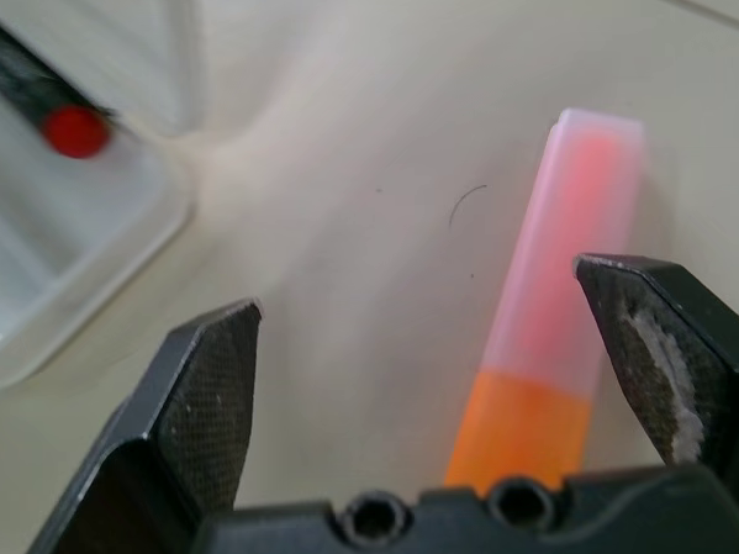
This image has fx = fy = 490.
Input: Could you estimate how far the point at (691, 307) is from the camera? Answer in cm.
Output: 6.8 cm.
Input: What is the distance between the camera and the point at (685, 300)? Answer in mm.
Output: 70 mm.
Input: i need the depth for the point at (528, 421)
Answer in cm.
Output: 10.4 cm.
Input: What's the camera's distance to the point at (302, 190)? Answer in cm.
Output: 14.7 cm.
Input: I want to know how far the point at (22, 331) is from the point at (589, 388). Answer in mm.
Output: 146 mm.
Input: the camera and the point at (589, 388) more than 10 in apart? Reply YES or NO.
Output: NO.
